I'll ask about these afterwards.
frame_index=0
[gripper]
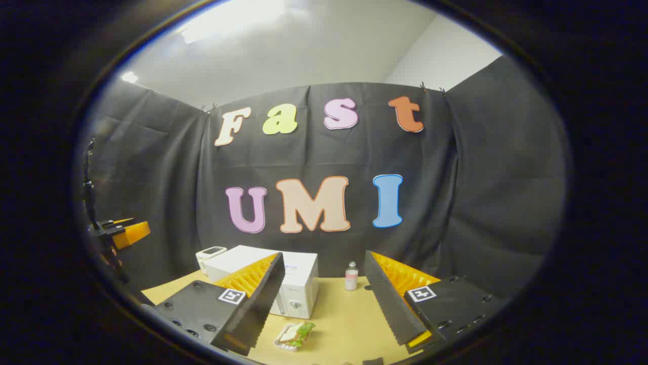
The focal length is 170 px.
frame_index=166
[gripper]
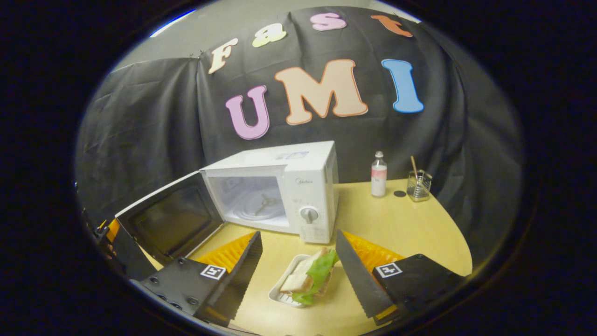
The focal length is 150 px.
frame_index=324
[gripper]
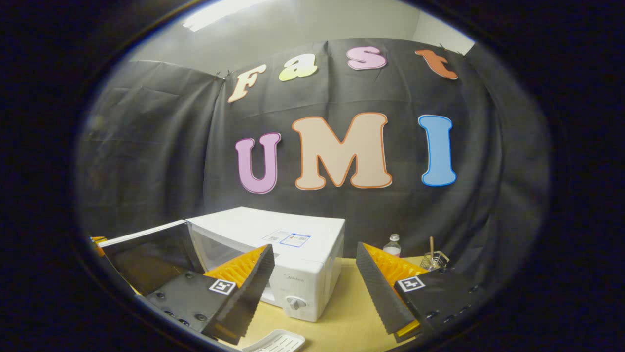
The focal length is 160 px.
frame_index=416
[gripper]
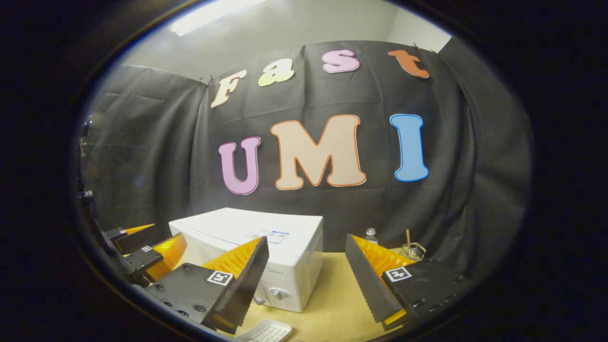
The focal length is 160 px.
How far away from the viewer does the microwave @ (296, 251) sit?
Approximately 252 mm.

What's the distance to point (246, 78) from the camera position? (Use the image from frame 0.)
Approximately 1383 mm.

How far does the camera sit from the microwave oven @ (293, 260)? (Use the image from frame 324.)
Approximately 219 mm.

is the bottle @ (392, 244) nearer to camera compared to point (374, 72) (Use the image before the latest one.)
Yes.

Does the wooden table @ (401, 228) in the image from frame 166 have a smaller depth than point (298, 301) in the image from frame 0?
Yes.

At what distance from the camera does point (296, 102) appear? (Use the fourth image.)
Approximately 607 mm.

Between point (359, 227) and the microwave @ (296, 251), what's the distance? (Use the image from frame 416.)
Approximately 375 mm.

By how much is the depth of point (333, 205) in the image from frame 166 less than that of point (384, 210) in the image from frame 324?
128 mm.

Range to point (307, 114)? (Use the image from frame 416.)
Approximately 593 mm.

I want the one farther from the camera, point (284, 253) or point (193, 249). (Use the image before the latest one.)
Point (193, 249).

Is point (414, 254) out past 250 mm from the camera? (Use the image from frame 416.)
Yes.

